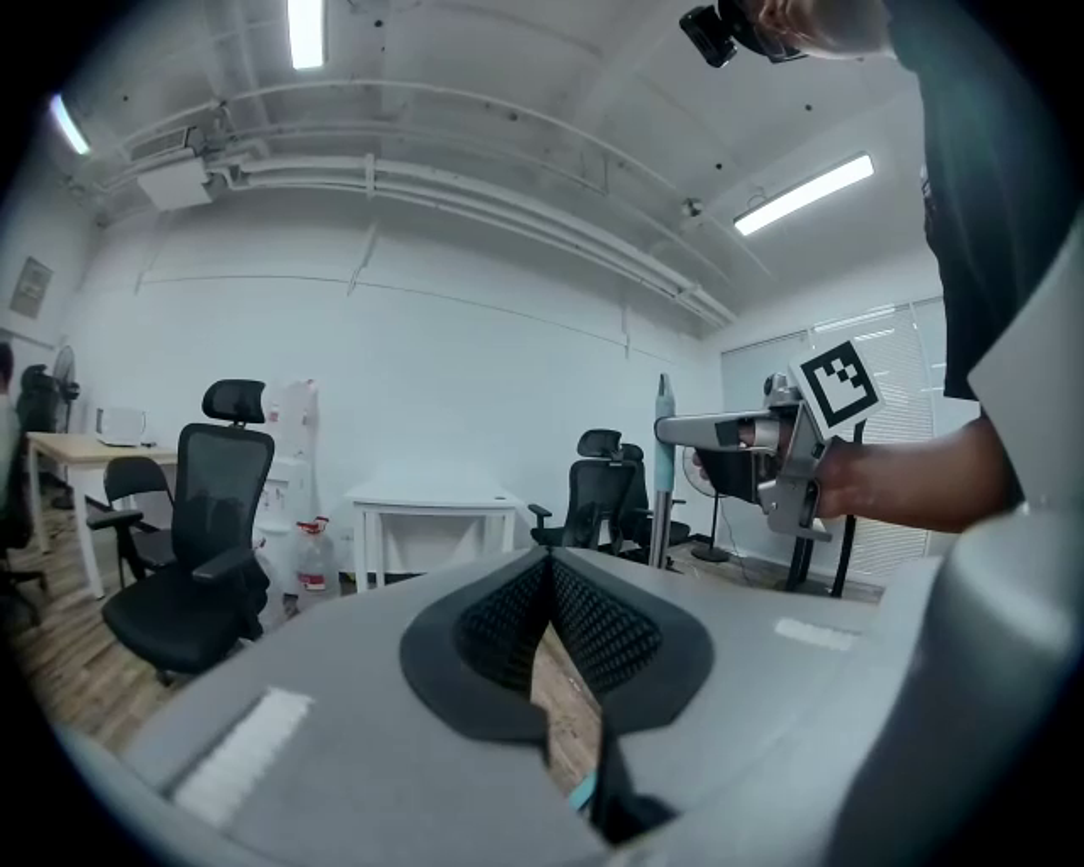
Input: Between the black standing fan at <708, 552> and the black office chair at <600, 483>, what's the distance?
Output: 1824 mm.
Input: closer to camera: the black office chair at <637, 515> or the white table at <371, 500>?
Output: The white table.
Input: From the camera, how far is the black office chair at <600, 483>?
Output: 1461 mm.
